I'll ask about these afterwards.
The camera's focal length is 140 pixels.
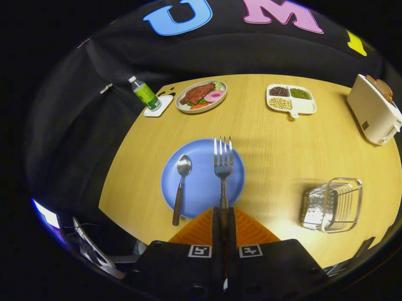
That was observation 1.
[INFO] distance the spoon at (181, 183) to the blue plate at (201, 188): 0.05 m
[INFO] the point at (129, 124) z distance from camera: 0.98 m
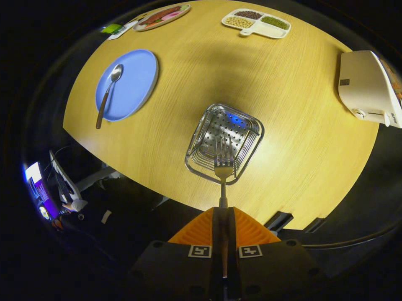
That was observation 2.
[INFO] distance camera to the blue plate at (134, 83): 0.26 m
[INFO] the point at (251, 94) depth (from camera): 0.22 m
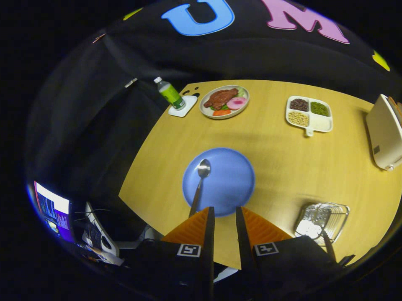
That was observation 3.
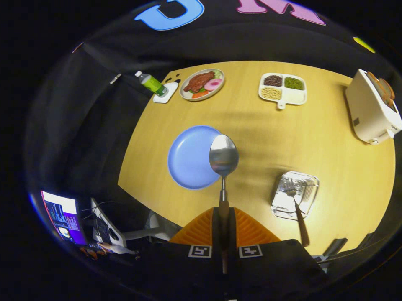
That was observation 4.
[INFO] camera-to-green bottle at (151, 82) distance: 0.55 m
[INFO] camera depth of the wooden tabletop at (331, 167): 0.23 m
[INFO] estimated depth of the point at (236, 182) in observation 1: 0.27 m
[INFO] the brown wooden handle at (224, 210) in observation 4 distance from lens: 0.12 m
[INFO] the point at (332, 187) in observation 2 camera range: 0.21 m
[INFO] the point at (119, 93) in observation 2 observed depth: 0.28 m
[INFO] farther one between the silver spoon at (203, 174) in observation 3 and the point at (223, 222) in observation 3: The silver spoon at (203, 174) in observation 3
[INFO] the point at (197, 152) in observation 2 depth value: 0.26 m
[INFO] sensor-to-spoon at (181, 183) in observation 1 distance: 0.32 m
